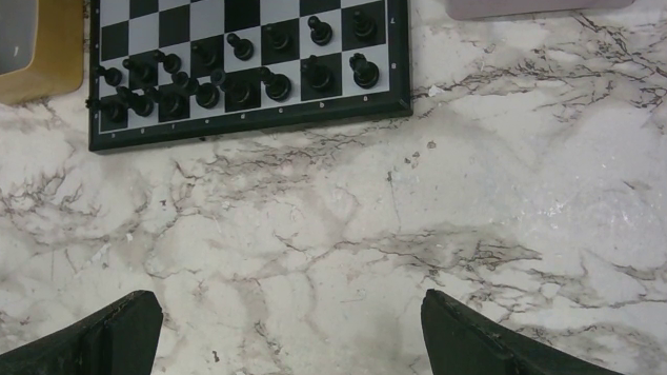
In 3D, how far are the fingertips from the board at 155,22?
Around 33.1 cm
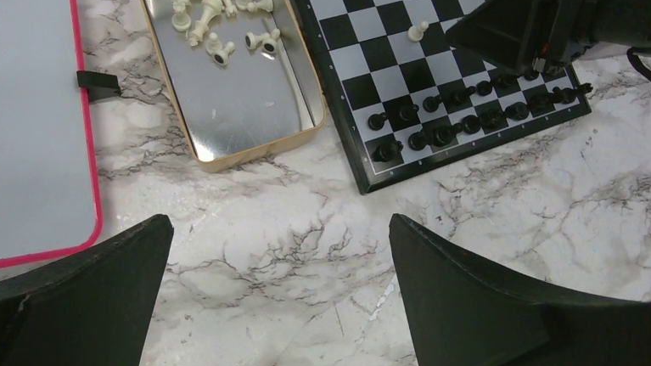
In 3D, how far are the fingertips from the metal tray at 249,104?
Around 22.3 cm
